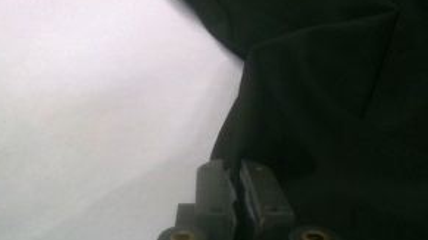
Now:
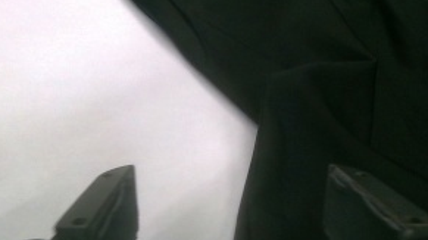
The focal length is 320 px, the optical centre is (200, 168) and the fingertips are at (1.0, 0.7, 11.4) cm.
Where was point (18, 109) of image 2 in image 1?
[41, 87]
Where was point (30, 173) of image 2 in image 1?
[55, 149]
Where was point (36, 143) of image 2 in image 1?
[60, 120]
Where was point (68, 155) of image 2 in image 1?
[92, 131]
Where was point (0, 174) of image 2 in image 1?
[27, 151]
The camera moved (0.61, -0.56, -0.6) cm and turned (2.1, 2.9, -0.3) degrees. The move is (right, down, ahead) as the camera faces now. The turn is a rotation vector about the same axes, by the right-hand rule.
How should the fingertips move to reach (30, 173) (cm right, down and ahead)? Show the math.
Same point in image 1: (55, 149)
Lens distortion: small
With the camera's turn undone = (55, 149) rotated by (-2.1, -2.9, 0.3) degrees = (35, 160)
Disparity in y = 160 − 173 = -13 px
Pixels from centre = 160 − 168 = -8 px
Depth = (focal length × move down − pixels from centre × move ahead) / disparity = (320 × (-0.56) − (-8) × (-0.6)) / (-13) = (-179.2 − 4.8) / (-13) = -184 / (-13) = 14.2 cm
Right of the camera = (x − centre x) × depth / focal length = (30 − 200) × 14.2 / 320 = -7.5 cm
Down from the camera = (y − centre y) × depth / focal length = (173 − 168) × 14.2 / 320 = 0.2 cm
From the fingertips = (right, down, depth) − fingertips = (-7.5, 0.2, 14.2) − (1.0, 0.7, 11.4) = (-8.5, -0.5, 2.8) cm
Would the fingertips close on that exact spot? no
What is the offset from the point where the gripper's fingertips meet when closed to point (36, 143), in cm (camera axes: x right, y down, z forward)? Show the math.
Same point in image 1: (60, 120)
Lens distortion: small
With the camera's turn undone = (60, 120) rotated by (-2.1, -2.9, 0.3) degrees = (41, 130)
Disparity in y = 130 − 143 = -13 px
Pixels from centre = 130 − 168 = -38 px
Depth = (focal length × move down − pixels from centre × move ahead) / disparity = (320 × (-0.56) − (-38) × (-0.6)) / (-13) = (-179.2 − 22.8) / (-13) = -202 / (-13) = 15.5 cm
Right of the camera = (x − centre x) × depth / focal length = (36 − 200) × 15.5 / 320 = -7.9 cm
Down from the camera = (y − centre y) × depth / focal length = (143 − 168) × 15.5 / 320 = -1.2 cm
From the fingertips = (right, down, depth) − fingertips = (-7.9, -1.2, 15.5) − (1.0, 0.7, 11.4) = (-8.9, -1.9, 4.1) cm
Would the fingertips close on that exact spot? no
